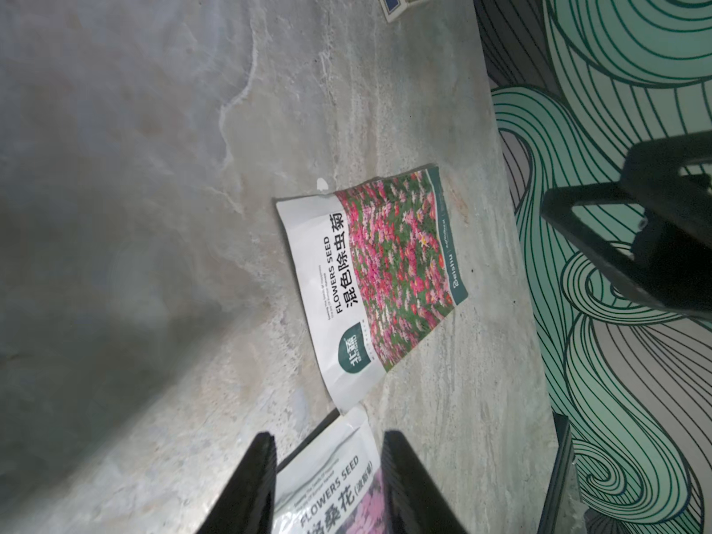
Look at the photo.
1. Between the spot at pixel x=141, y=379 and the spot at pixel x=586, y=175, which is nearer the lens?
The spot at pixel x=141, y=379.
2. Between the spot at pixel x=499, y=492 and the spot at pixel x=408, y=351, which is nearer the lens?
The spot at pixel x=408, y=351.
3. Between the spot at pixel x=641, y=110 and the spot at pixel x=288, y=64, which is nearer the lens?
The spot at pixel x=288, y=64.
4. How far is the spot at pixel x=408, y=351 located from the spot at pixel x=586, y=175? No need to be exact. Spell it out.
Three hundred fifty-seven millimetres.
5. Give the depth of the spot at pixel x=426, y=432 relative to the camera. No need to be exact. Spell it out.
Two hundred twenty-seven millimetres.
